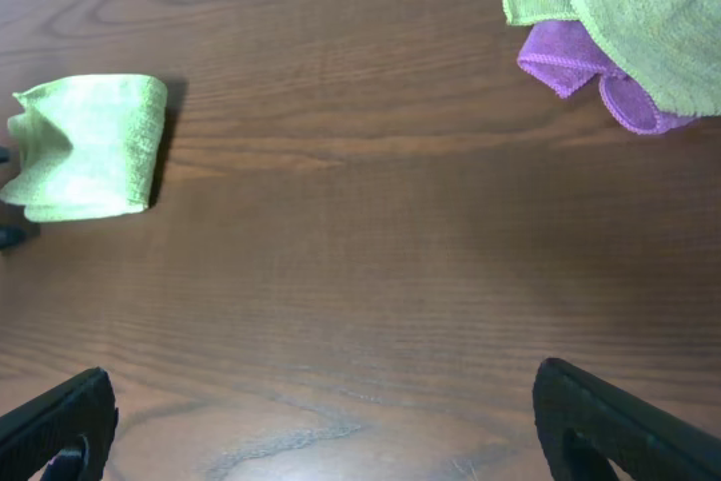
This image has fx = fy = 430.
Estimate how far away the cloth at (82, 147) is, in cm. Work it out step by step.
Physical size ≈ 13.1 cm
Edges: (82, 76), (82, 218)
Apparent size = 218 - 76 = 142 px
Depth = focal length · physical size / apparent size = 430 · 13.1 / 142 = 39.7 cm
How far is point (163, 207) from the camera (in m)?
0.380
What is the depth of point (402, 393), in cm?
25.8
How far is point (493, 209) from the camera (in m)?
0.276
